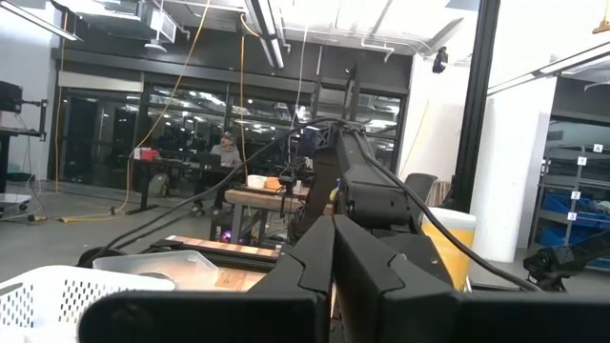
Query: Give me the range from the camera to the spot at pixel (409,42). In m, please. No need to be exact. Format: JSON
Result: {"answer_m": 3.9}
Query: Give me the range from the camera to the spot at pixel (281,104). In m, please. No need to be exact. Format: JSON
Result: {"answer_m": 4.1}
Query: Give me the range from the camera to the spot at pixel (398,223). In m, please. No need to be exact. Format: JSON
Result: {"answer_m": 0.3}
